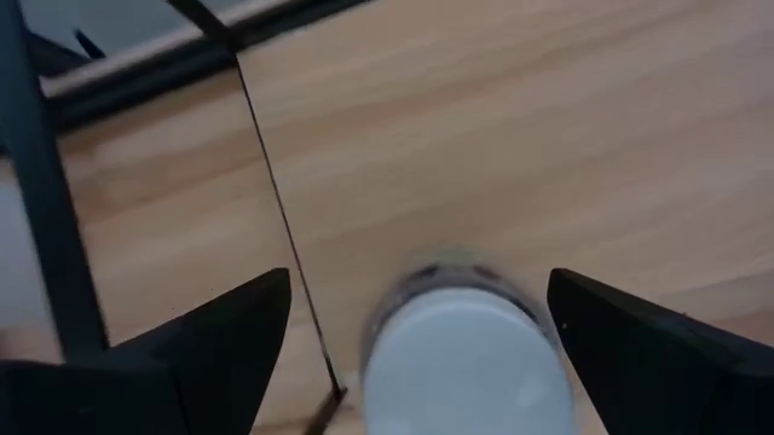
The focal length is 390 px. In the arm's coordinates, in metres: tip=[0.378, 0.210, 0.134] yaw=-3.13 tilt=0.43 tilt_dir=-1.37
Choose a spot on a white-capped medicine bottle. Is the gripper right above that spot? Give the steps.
White-capped medicine bottle: at (466, 355)
Going straight down, the gripper lands at: (425, 289)
Error right in the picture ~ 0.009 m
Error up in the picture ~ -0.013 m
Picture right, in the arm's axes = (cos(yaw), sin(yaw)) = (cos(-3.13), sin(-3.13)) = (-1.000, -0.012)
Picture up, in the arm's axes = (-sin(yaw), cos(yaw)) = (0.012, -1.000)
Move = error right * picture right + error up * picture up = 0.009 * (-1.000, -0.012) + (-0.013) * (0.012, -1.000) = (-0.009, 0.013) m
Goal = tip + move = (0.378, 0.210) + (-0.009, 0.013) = (0.369, 0.223) m
Length of the move = sqrt((-0.009)**2 + 0.013**2) = 0.016 m
Lined up (within 0.02 m)? 0.016 < 0.02, so yes
